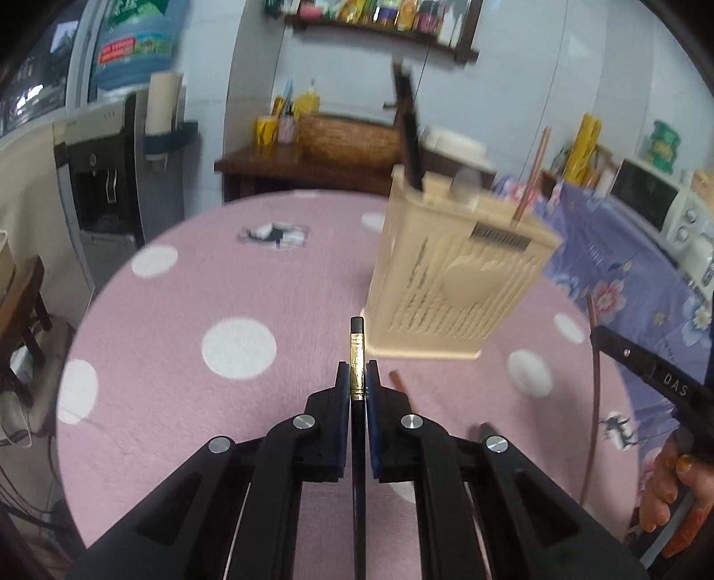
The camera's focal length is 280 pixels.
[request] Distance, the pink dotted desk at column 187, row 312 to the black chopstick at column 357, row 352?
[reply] 21.2 cm.
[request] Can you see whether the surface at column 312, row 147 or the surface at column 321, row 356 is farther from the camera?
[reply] The surface at column 312, row 147.
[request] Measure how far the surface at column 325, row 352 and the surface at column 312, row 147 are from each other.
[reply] 69.2 cm.
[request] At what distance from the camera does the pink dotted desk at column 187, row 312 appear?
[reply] 24.2 cm.
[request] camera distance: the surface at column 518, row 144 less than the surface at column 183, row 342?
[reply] Nope.
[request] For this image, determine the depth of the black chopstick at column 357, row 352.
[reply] 12.2 cm.
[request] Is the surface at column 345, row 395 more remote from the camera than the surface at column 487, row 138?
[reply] Nope.
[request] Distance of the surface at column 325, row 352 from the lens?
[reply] 24.7 cm.
